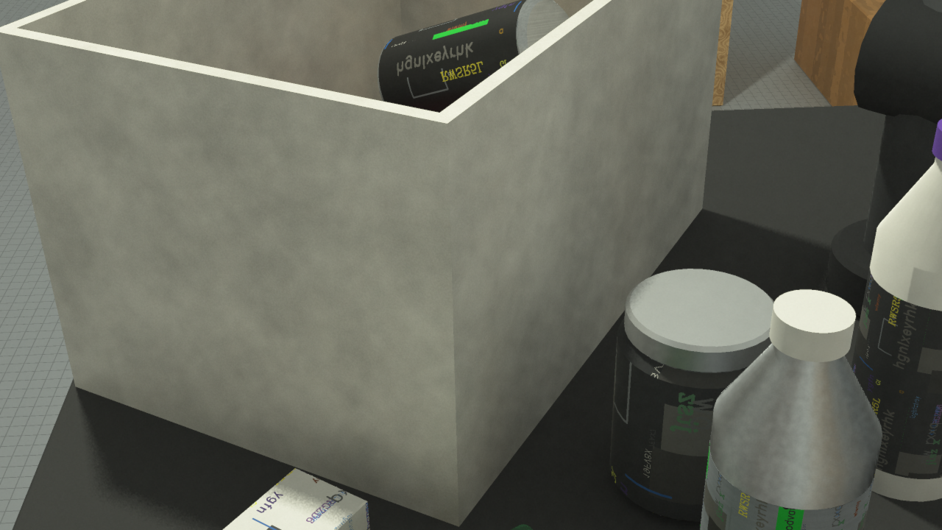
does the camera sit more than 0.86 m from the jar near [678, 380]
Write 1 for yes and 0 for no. 0
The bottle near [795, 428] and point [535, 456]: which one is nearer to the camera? the bottle near [795, 428]
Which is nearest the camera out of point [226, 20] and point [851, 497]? point [851, 497]
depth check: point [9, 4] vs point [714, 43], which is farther point [9, 4]
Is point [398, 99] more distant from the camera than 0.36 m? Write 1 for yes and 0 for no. 1
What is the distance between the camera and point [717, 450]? about 0.464 m
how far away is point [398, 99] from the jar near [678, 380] about 0.307 m
